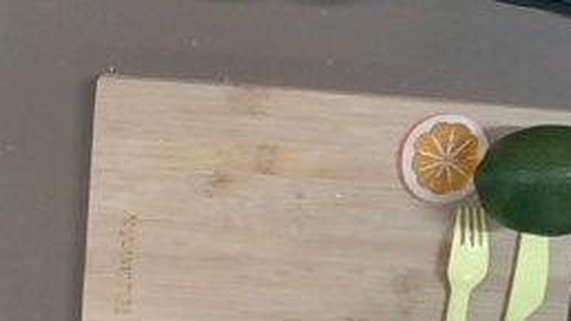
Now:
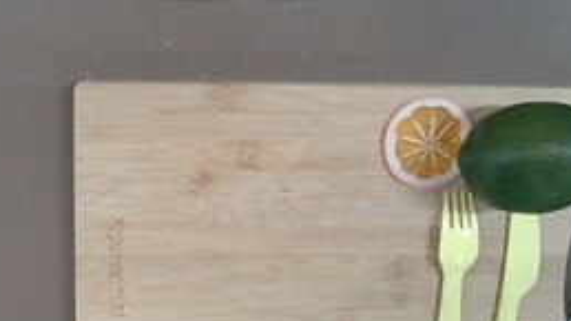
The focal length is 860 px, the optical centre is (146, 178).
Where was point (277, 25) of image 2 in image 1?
[303, 32]
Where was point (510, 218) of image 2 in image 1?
[520, 238]
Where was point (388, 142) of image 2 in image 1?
[405, 156]
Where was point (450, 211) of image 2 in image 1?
[462, 228]
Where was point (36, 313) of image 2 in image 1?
[42, 304]
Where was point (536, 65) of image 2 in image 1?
[556, 88]
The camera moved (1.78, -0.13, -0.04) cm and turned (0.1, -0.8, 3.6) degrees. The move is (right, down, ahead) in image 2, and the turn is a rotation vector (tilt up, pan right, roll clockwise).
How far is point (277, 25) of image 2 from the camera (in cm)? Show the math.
Match in image 1: (303, 32)
Lens distortion: small
Without the rotation = (303, 32) rotated by (-0.1, 0.8, -3.6) degrees = (306, 23)
Shift in x = 306 - 277 = 29 px
Pixels from centre = 306 - 146 = 160 px
Depth = (focal length * move right - pixels from centre * move ahead) / shift = (860 * 1.78 - 160 * (-0.04)) / 29 = (1530.8 - (-6.4)) / 29 = 1537.2 / 29 = 53.0 cm
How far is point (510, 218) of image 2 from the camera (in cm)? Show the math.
Match in image 1: (520, 238)
Lens distortion: small
Without the rotation = (520, 238) rotated by (-0.1, 0.8, -3.6) degrees = (538, 216)
Shift in x = 538 - 510 = 28 px
Pixels from centre = 538 - 146 = 392 px
Depth = (focal length * move right - pixels from centre * move ahead) / shift = (860 * 1.78 - 392 * (-0.04)) / 28 = (1530.8 - (-15.68)) / 28 = 1546.48 / 28 = 55.2 cm
